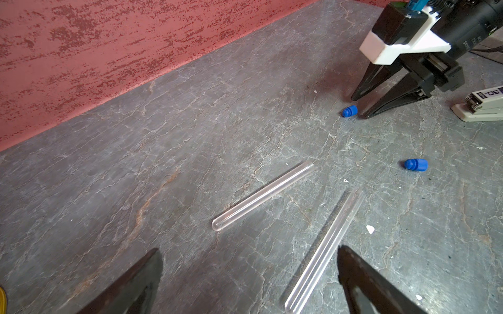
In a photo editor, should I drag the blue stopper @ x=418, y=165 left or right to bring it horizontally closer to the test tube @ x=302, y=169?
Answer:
left
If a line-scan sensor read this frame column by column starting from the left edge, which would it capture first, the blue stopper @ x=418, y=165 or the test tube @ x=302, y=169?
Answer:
the test tube
